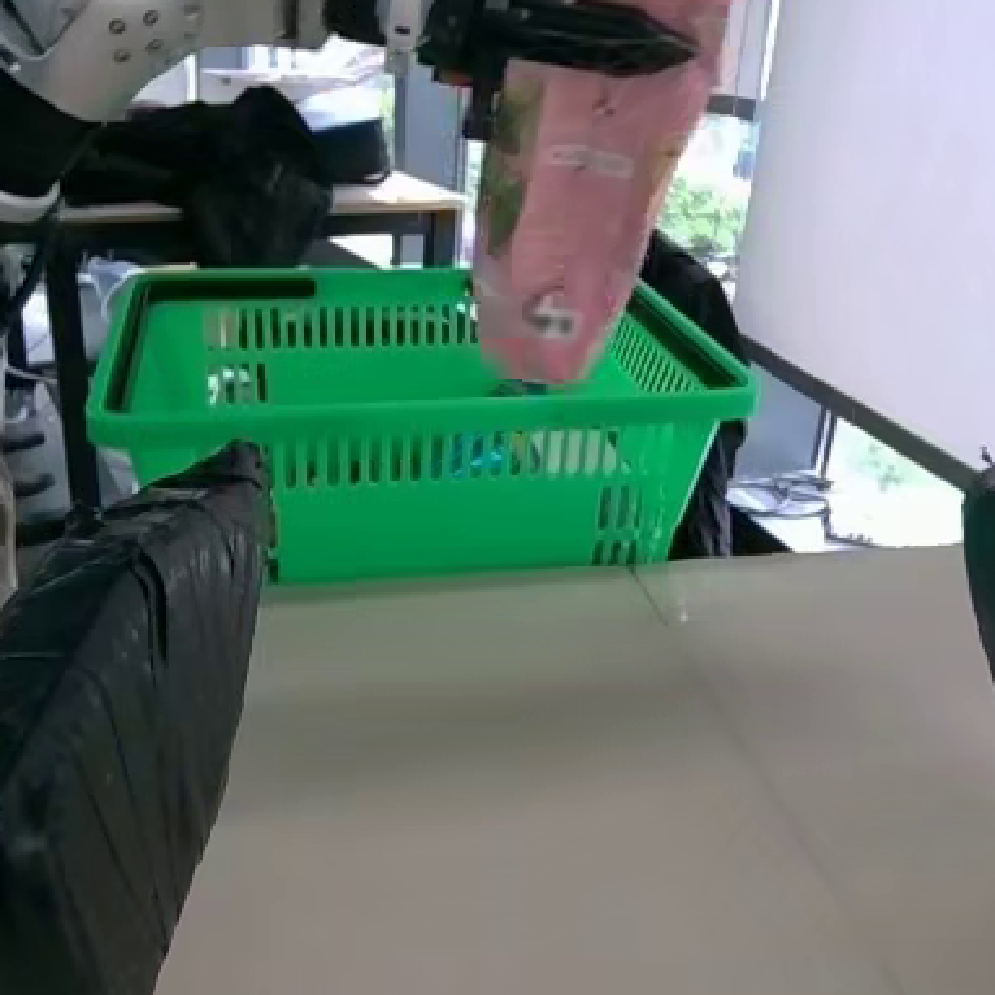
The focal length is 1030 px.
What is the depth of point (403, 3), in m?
0.338
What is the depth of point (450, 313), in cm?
81.9
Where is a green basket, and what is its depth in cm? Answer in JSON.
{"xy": [414, 466], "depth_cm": 62.1}
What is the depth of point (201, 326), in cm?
78.0
